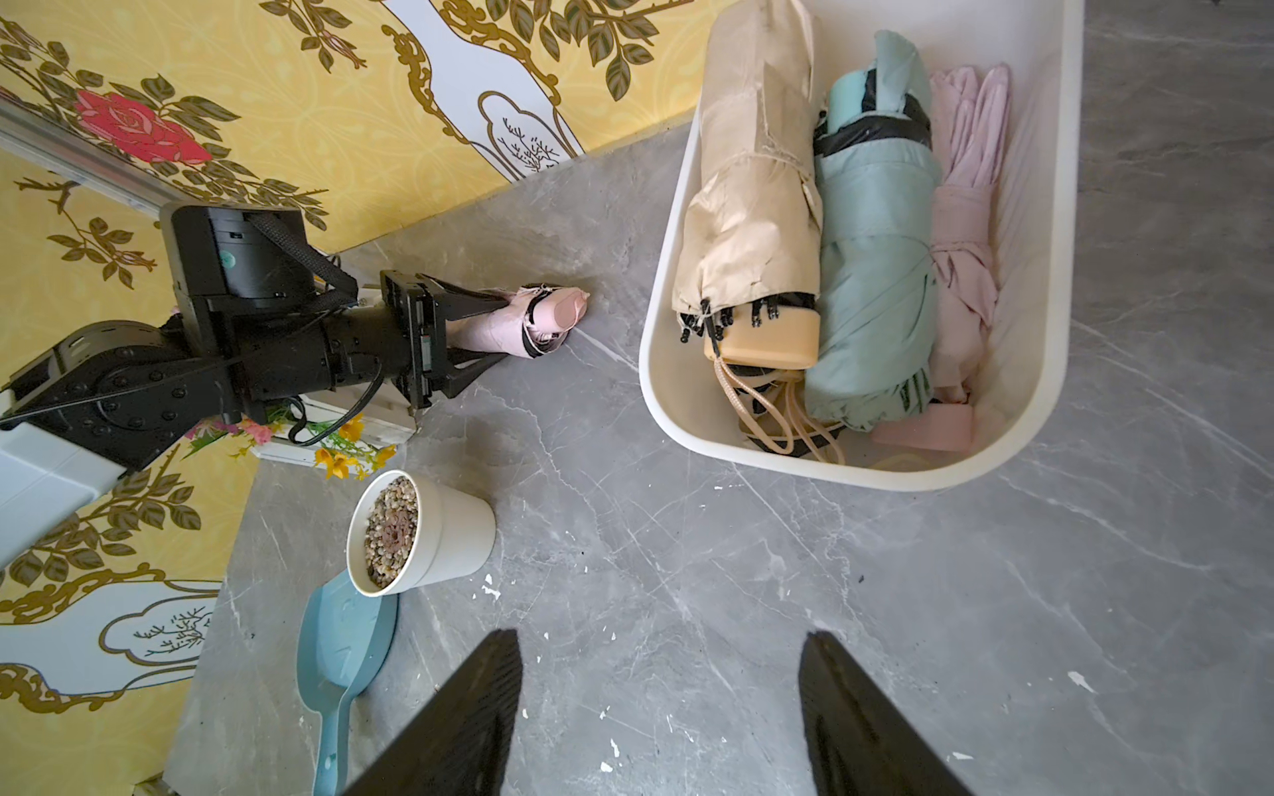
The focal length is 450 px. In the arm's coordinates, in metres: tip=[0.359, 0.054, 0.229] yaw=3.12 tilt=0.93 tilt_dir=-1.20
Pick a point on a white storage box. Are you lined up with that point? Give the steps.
White storage box: pixel (1028, 34)
Spot straight below the gripper: (815, 611)
Gap right in the picture ≈ 0.138 m
Gap up in the picture ≈ 0.233 m
Picture right, in the arm's axes = (cos(yaw), sin(yaw)) = (cos(3.12), sin(3.12)) = (-1.000, 0.022)
Picture up, in the arm's axes = (-sin(yaw), cos(yaw)) = (-0.022, -1.000)
Move = gap right × picture right + gap up × picture up = 0.138 × (-1.000, 0.022) + 0.233 × (-0.022, -1.000) = (-0.143, -0.230) m
New position = tip + move = (0.359, 0.054) + (-0.143, -0.230) = (0.216, -0.176) m
Distance to move = √((-0.143)² + (-0.230)²) = 0.271 m
Lined up (within 0.02 m)? 0.271 ≥ 0.02, so no
